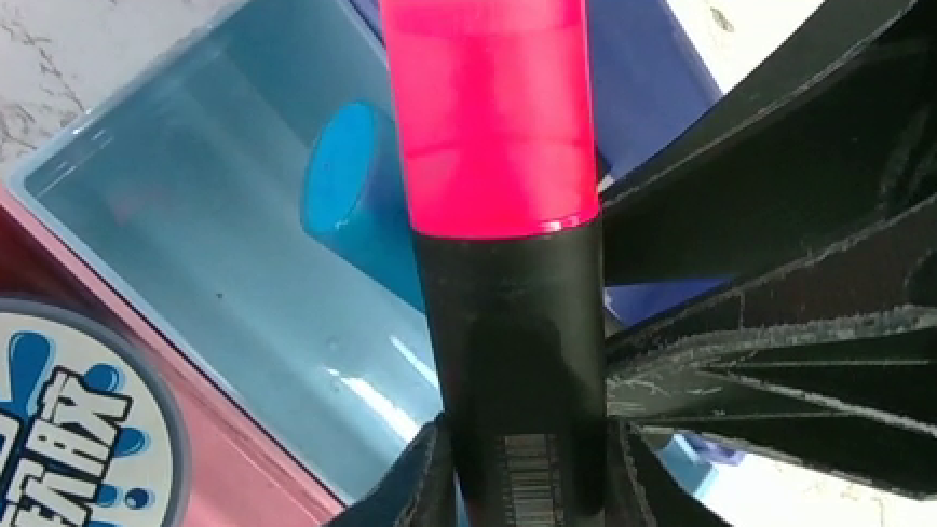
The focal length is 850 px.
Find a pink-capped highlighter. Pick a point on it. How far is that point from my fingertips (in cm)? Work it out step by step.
Where the fingertips would meet: at (531, 440), depth ≈ 14.9 cm
Pink-capped highlighter: at (489, 44), depth ≈ 10.3 cm
Ahead = object depth - fingertip depth = 10.3 - 14.9 = -4.6 cm
Right of the fingertips ≈ -0.5 cm
Down from the fingertips ≈ -5.4 cm
Total distance = sqrt(ahead^2 + right^2 + down^2) = sqrt((-4.6)^2 + (-0.5)^2 + (-5.4)^2) = 7.1 cm
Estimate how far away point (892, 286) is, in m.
0.109
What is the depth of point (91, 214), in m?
0.211
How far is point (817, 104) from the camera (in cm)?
13.3
